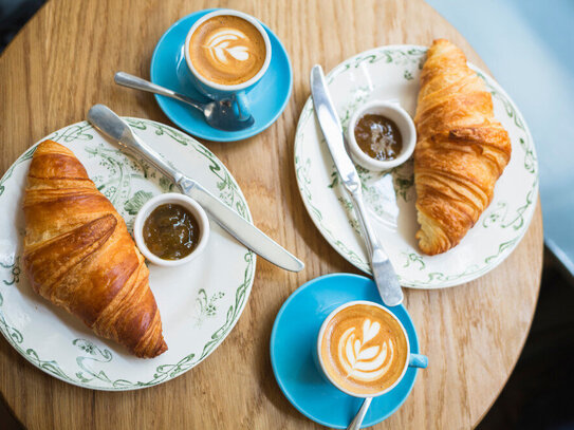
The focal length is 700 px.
Tell me how wide the white plate seen at (399, 183) is. Use cm. Reply in plain English.
The estimated width of the white plate seen at (399, 183) is 21.0 cm.

The blue coffee cup seen at (228, 89): how wide, in cm? Reply in plain English.
The physical width of the blue coffee cup seen at (228, 89) comes out to 6.7 cm.

Edge to edge, how wide is the blue saucer seen at (181, 82), in cm? Reply in plain English.
The real width of the blue saucer seen at (181, 82) is roughly 12.4 cm.

Length of the blue coffee cup seen at (228, 89), in cm? Reply in plain English.
The maximum extent of the blue coffee cup seen at (228, 89) is roughly 9.3 cm.

What is the maximum extent of the croissant seen at (86, 253), in cm? Reply in plain English.
The estimate for the length of the croissant seen at (86, 253) is 17.5 cm.

Width of the croissant seen at (86, 253) please. Use cm. Reply in plain English.
The croissant seen at (86, 253) has a width of 8.2 cm.

Compare the real-world size of the butter knife seen at (353, 189) and the teaspoon seen at (208, 109). Which is larger? Reply in plain English.
In reality, between the butter knife seen at (353, 189) and the teaspoon seen at (208, 109), the bigger object is the butter knife.

